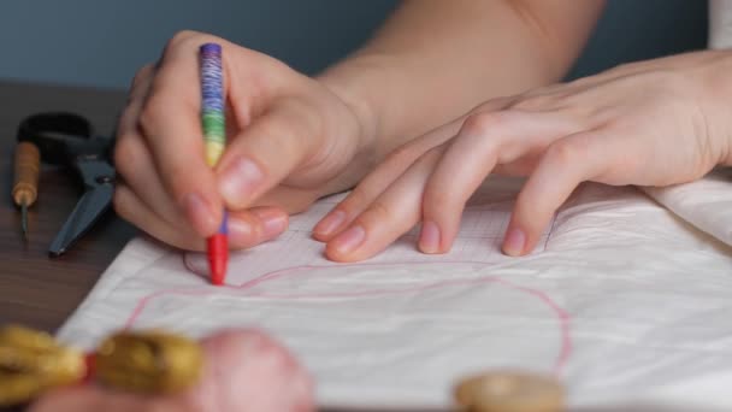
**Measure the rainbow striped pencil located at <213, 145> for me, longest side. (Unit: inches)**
5.1 inches.

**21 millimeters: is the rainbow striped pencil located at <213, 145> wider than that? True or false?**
False.

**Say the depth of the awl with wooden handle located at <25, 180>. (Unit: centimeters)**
88.0 centimeters.

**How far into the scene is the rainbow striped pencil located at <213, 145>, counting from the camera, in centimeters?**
73.2 centimeters.

